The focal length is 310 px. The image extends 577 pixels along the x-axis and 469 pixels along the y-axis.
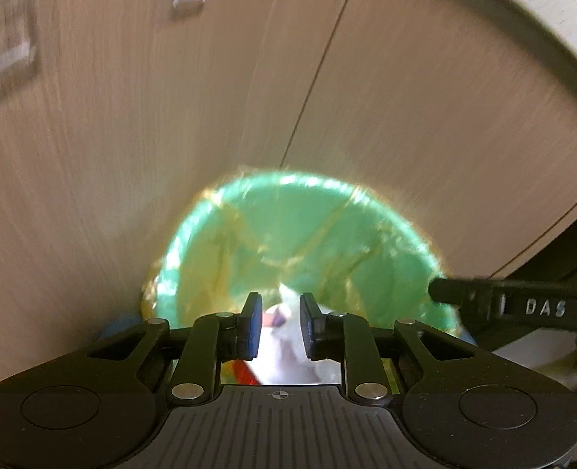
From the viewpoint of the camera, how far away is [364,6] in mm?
224

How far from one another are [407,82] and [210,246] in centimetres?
26.2

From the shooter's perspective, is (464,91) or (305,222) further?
(305,222)

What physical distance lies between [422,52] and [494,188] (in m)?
0.17

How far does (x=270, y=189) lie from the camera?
1.165 ft

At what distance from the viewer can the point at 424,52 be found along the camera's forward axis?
0.24m

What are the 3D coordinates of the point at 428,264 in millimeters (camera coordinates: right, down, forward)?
(169, 37, 351)

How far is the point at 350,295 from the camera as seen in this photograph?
17.60 inches

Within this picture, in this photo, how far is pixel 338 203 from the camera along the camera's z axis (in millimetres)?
380

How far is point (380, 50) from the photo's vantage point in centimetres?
25.2

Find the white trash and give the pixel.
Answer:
(290, 346)

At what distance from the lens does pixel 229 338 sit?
0.319 feet

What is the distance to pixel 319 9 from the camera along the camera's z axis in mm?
233

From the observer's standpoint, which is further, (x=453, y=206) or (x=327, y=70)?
(x=453, y=206)

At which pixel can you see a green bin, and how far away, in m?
[320,238], 0.413 m

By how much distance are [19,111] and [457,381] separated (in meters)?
0.19

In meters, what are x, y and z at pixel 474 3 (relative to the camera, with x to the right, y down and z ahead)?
(0.166, -0.199, 0.180)

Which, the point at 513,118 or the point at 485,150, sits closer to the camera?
the point at 513,118

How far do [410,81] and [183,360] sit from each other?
302mm
